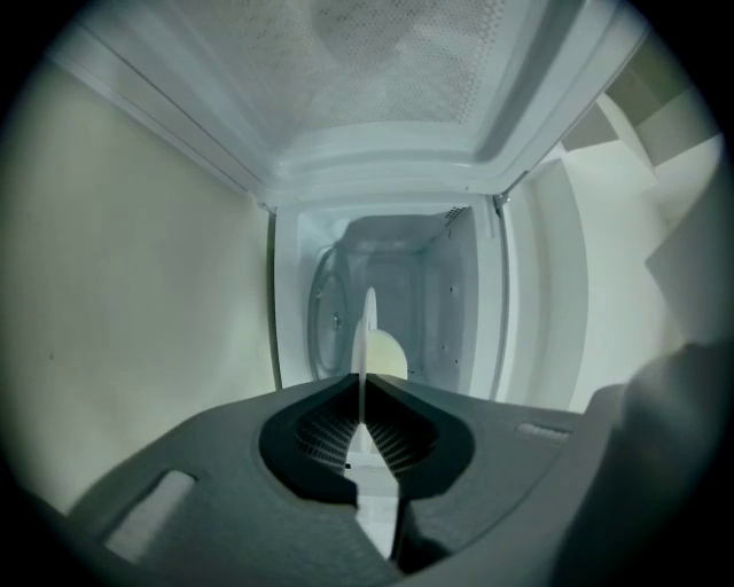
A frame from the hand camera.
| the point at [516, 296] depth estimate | 6 inches |
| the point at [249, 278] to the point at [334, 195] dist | 5 inches |
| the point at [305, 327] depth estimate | 7 inches |
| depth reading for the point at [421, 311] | 16 inches |
